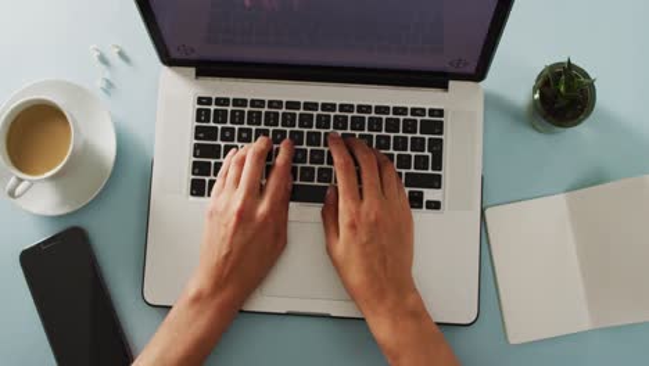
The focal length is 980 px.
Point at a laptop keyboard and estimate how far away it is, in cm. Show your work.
Pixel: (311, 143)
Opposite edges: (194, 132), (441, 151)
Size in pixels = sqrt((441 - 194)**2 + (151 - 132)**2) = 248 px
Physical size ~ 26.6 cm
Distance = focal length * physical size / size in pixels = 980 * 26.6 / 248 = 105.1 cm
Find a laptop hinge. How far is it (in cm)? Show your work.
Pixel: (326, 75)
Opposite edges: (196, 70), (448, 81)
Size in pixels = sqrt((448 - 196)**2 + (81 - 70)**2) = 252 px
Physical size ~ 27.1 cm
Distance = focal length * physical size / size in pixels = 980 * 27.1 / 252 = 105.4 cm
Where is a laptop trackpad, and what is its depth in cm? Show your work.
Pixel: (304, 268)
Opposite edges: (303, 222), (305, 298)
Size in pixels = sqrt((305 - 303)**2 + (298 - 222)**2) = 76 px
Physical size ~ 8.1 cm
Distance = focal length * physical size / size in pixels = 980 * 8.1 / 76 = 104.4 cm
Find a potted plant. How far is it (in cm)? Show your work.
Pixel: (562, 97)
Opposite edges: (544, 132), (578, 67)
Size in pixels = sqrt((578 - 544)**2 + (132 - 67)**2) = 73 px
Physical size ~ 7.9 cm
Distance = focal length * physical size / size in pixels = 980 * 7.9 / 73 = 106.1 cm
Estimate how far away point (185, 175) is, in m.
1.048
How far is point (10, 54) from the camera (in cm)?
109.5
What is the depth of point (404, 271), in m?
1.025
